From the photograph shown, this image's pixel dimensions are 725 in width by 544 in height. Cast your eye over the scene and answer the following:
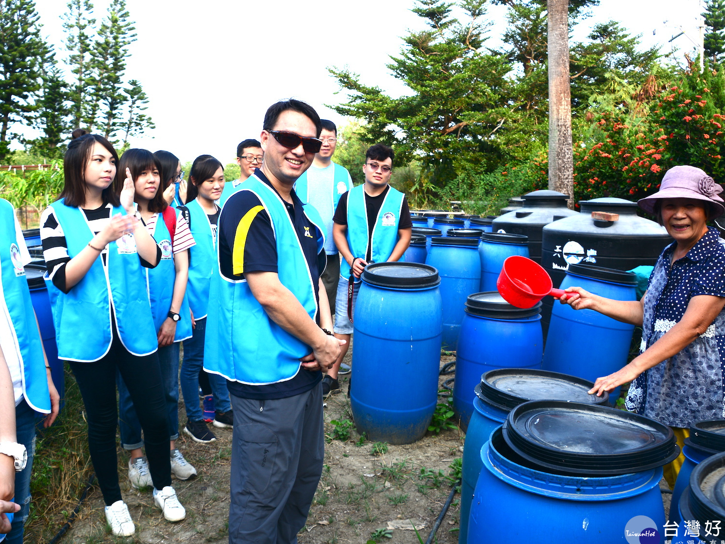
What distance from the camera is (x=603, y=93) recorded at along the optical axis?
72.1ft

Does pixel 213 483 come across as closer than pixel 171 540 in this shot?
No

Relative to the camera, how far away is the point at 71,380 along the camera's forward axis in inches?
145

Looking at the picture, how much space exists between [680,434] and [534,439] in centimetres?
119

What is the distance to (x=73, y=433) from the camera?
317cm

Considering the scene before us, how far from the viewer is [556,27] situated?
8901mm

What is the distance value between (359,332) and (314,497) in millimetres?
1120

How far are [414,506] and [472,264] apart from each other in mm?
2913

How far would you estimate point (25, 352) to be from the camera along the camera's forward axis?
1.82 metres

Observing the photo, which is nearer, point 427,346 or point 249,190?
point 249,190

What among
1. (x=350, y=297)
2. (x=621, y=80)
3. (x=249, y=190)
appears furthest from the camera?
(x=621, y=80)

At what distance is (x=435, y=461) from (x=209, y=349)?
1.99 m

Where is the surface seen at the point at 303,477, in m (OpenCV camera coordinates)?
(-0.25, 0.87, 2.22)

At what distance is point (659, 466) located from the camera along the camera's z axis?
5.54 feet

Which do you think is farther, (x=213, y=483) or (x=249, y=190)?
(x=213, y=483)

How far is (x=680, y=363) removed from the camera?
2369 mm

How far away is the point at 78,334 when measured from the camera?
7.51ft

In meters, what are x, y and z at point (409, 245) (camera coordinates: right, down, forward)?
(0.51, -0.29, 5.80)

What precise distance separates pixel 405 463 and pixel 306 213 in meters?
2.02

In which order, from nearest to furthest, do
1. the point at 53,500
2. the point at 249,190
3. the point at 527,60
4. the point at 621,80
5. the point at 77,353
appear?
the point at 249,190 < the point at 77,353 < the point at 53,500 < the point at 621,80 < the point at 527,60

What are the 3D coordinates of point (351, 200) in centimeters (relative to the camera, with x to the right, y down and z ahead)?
(-10, -58, 426)

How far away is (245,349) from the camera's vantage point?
6.35ft

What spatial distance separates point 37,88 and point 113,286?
40434 millimetres
